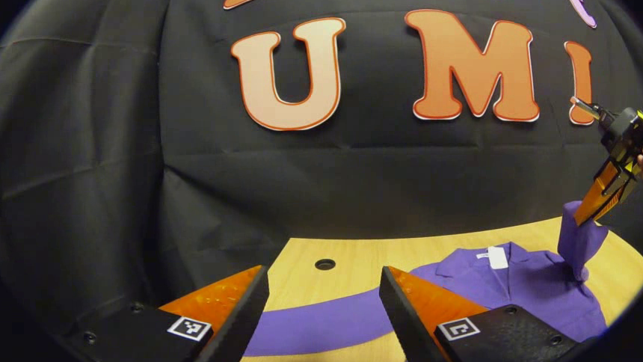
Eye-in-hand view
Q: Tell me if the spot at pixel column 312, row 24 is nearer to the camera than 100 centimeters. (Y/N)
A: Y
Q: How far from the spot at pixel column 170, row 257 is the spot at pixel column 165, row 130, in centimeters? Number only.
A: 52.9
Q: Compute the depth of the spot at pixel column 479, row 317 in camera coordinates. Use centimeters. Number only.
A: 6.6
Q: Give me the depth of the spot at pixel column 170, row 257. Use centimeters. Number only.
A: 72.2
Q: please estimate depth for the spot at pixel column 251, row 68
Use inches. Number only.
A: 23.3
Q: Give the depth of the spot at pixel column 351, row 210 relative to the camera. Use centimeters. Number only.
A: 69.4
